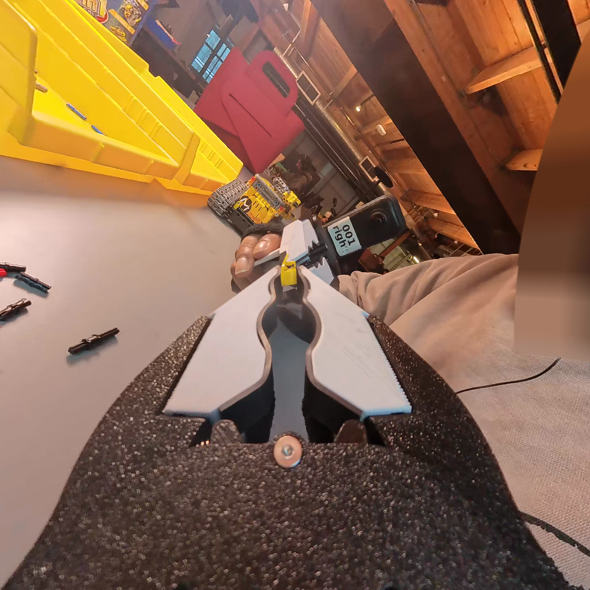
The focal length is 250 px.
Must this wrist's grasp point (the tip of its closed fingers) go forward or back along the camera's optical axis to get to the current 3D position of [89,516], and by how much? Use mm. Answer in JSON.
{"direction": "back", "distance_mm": 107}

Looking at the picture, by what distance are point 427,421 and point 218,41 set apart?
542.5 centimetres

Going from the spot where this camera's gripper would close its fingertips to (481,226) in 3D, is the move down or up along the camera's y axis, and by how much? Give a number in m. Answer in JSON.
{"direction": "up", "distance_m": 1.111}

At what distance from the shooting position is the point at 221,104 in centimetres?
86.8

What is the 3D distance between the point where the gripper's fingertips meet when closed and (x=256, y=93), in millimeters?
1001

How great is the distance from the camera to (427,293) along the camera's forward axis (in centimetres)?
40.2

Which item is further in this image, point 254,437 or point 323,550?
point 254,437

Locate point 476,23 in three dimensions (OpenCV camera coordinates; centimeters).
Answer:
(202.3, -302.7, 276.0)

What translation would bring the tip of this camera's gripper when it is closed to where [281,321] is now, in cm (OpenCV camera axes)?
(-2.1, 5.7, 23.6)

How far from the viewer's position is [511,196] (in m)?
3.73

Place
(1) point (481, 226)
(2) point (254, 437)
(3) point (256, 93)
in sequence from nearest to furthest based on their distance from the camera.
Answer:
(2) point (254, 437) < (3) point (256, 93) < (1) point (481, 226)

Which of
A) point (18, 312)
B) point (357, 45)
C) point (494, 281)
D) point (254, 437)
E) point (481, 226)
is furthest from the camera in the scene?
point (481, 226)

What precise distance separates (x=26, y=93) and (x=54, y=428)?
0.23 meters

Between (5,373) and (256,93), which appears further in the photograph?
(256,93)

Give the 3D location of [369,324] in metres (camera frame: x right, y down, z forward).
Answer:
(0.028, 0.011, 0.093)

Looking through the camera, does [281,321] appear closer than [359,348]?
No

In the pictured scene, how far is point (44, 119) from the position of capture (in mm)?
194

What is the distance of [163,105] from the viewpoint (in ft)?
1.16

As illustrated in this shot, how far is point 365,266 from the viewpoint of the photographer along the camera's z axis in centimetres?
405.6

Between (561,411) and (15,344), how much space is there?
14.33 inches

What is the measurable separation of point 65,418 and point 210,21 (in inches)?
215.68

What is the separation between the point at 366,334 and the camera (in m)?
0.09

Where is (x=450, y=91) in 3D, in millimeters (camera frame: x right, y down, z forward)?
(2029, -2655, 3233)

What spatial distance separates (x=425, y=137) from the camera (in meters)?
3.52

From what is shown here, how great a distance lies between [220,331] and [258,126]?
3.397 ft

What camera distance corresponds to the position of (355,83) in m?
4.91

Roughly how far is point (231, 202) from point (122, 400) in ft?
1.62
